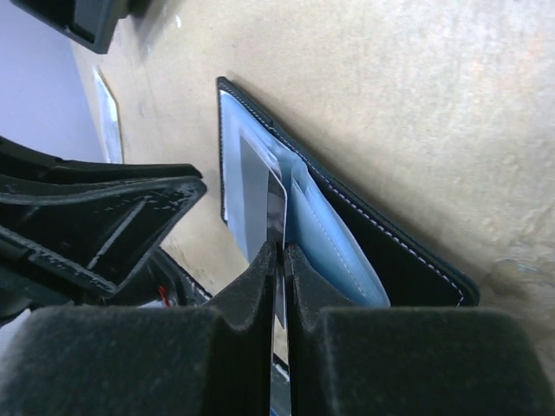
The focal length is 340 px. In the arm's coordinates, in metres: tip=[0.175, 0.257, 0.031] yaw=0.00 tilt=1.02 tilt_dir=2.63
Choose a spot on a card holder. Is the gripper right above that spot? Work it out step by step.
Card holder: at (417, 279)
Going straight down, the gripper lands at: (319, 234)
Offset right in the image: about 0.059 m
Offset up in the image: about 0.015 m, ignoring height (the point only appears below the landing spot because of the viewpoint)
Image right, in the arm's axes = (cos(yaw), sin(yaw)) = (cos(0.00), sin(0.00)) = (1.000, 0.000)
Image up, in the arm's axes = (-sin(yaw), cos(yaw)) = (0.000, 1.000)
Move = offset right * image right + offset up * image up = 0.059 * (1.000, 0.000) + 0.015 * (0.000, 1.000) = (0.059, 0.015) m
Target = tip + move = (0.175, 0.257) + (0.059, 0.015) = (0.234, 0.272) m
Distance to move = sqrt(0.059^2 + 0.015^2) = 0.061 m
Lined up (within 0.02 m)? 0.061 >= 0.02, so no
